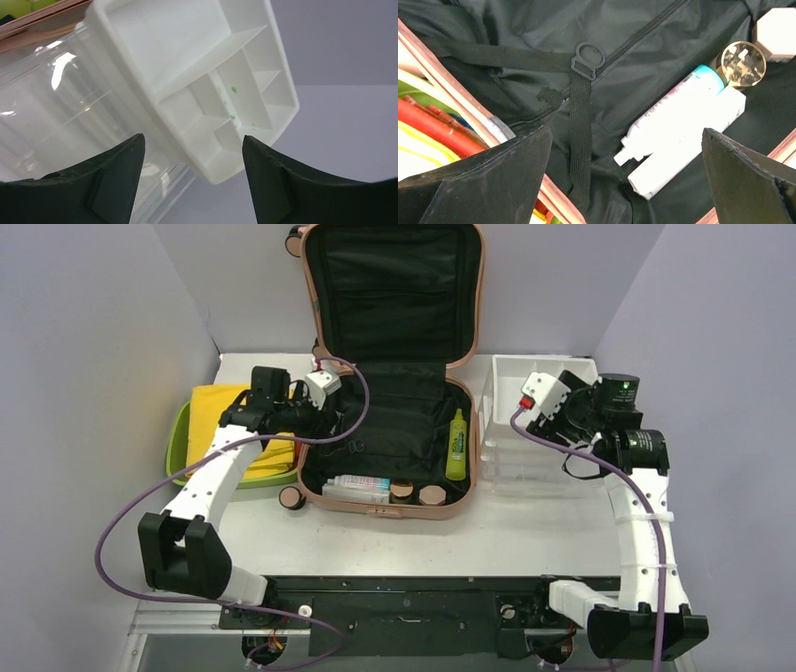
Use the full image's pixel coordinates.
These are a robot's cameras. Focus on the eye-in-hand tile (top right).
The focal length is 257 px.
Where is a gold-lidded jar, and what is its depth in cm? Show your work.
Pixel: (741, 64)
Edge pixels: (722, 80), (760, 49)
Size in pixels = sqrt((760 - 722)**2 + (80 - 49)**2) = 49 px
Physical size ~ 5.9 cm
Depth = focal length * physical size / size in pixels = 257 * 5.9 / 49 = 30.9 cm
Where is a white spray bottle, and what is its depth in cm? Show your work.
Pixel: (669, 114)
Edge pixels: (617, 162), (717, 75)
Size in pixels = sqrt((717 - 617)**2 + (162 - 75)**2) = 133 px
Physical size ~ 15.8 cm
Depth = focal length * physical size / size in pixels = 257 * 15.8 / 133 = 30.5 cm
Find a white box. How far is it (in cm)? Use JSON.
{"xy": [692, 147], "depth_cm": 29.5}
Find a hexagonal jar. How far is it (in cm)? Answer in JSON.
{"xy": [784, 32], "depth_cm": 32.1}
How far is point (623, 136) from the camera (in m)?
0.316
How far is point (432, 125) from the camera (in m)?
0.240
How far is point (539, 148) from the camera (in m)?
0.131
